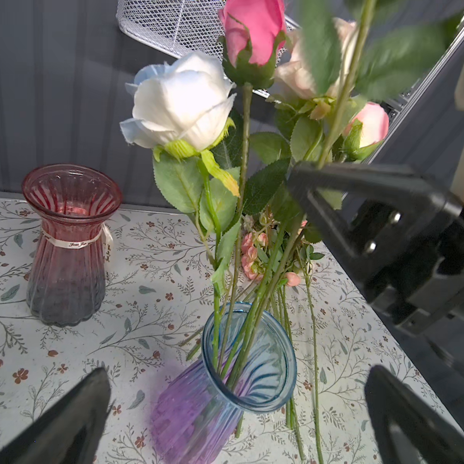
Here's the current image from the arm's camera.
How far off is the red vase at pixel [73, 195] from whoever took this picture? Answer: 34.0 cm
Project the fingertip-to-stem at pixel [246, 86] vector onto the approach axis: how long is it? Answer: 15.6 cm
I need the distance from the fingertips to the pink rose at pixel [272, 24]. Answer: 20.5 cm
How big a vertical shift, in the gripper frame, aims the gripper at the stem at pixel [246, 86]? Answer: up 9.2 cm
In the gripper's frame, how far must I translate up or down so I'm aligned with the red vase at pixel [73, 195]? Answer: down 2.5 cm
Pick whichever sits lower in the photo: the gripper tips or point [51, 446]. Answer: point [51, 446]
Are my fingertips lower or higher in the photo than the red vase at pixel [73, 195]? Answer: lower
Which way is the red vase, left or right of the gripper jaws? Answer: left
